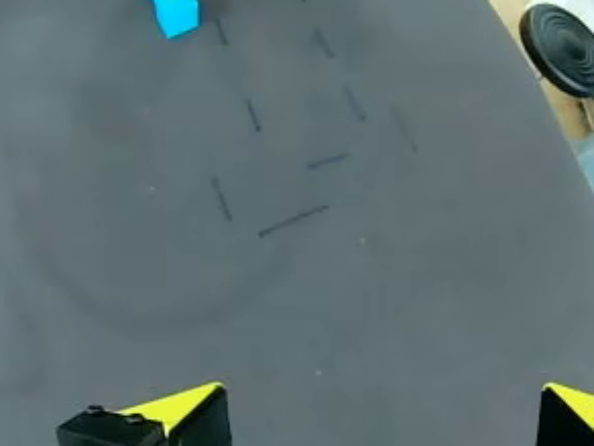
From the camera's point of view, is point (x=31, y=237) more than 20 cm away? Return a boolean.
True
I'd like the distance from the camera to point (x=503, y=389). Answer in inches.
The depth is 11.9 in.
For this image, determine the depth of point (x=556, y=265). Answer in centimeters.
I'd estimate 33.4 cm.
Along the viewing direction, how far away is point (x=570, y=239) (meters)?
It's about 0.343 m away.
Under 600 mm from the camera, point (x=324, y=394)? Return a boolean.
True
